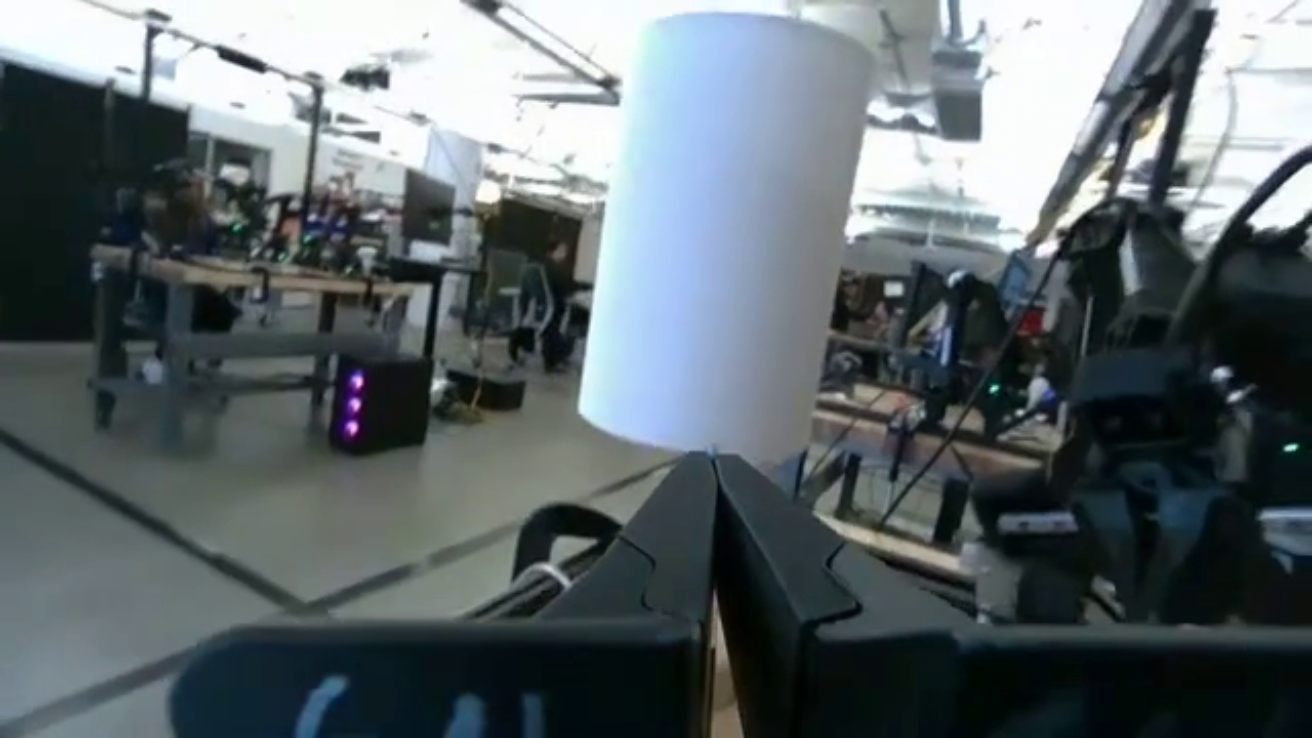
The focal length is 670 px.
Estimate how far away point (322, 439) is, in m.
3.745
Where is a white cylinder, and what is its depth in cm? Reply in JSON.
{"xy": [730, 226], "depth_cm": 37.9}
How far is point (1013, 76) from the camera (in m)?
4.238
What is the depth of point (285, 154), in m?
4.486
